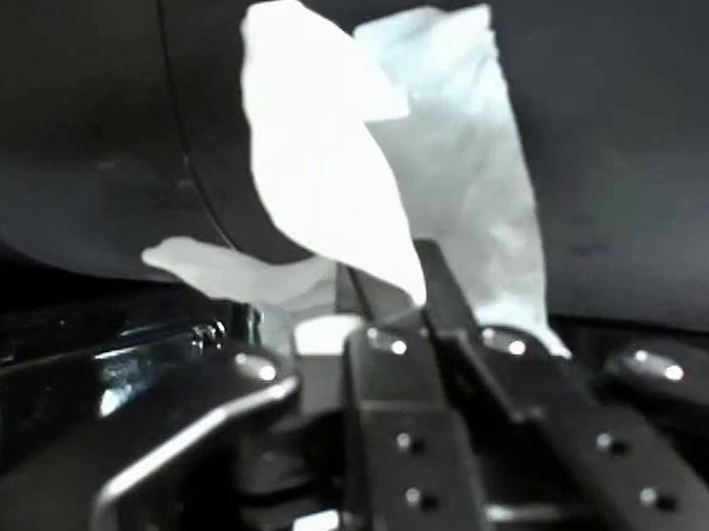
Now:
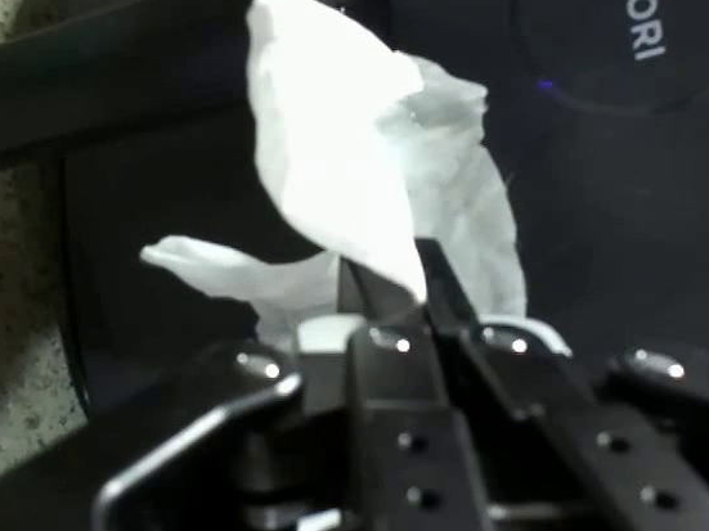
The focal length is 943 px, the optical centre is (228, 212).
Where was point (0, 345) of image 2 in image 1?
out of view
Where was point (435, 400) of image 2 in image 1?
on the gripper
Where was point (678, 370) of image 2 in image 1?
on the gripper
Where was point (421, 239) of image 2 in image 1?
moved
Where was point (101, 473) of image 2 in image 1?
on the gripper
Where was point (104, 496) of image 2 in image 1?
on the gripper
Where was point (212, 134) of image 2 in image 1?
out of view
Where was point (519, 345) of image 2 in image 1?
on the gripper
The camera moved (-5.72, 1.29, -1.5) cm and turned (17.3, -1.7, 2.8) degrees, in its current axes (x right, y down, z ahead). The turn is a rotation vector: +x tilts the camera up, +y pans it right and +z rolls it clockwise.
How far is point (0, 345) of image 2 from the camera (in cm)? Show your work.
Same point in image 1: out of view, so can't triangulate
Estimated depth ~ 32.0 cm
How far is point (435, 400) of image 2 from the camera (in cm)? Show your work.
Same point in image 1: it moves with the camera, so can't triangulate
Estimated depth ~ 10.8 cm
